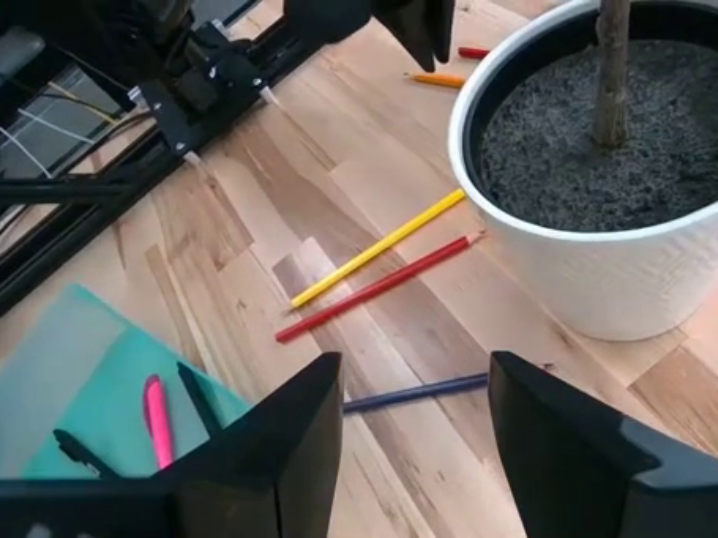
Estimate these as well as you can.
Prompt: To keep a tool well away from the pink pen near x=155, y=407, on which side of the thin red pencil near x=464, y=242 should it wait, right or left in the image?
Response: Right.

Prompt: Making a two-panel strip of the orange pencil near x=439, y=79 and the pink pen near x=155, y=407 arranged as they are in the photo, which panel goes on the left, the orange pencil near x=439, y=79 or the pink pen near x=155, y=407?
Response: The pink pen.

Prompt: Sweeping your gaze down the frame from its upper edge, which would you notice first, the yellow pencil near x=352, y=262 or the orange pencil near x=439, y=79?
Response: The orange pencil.

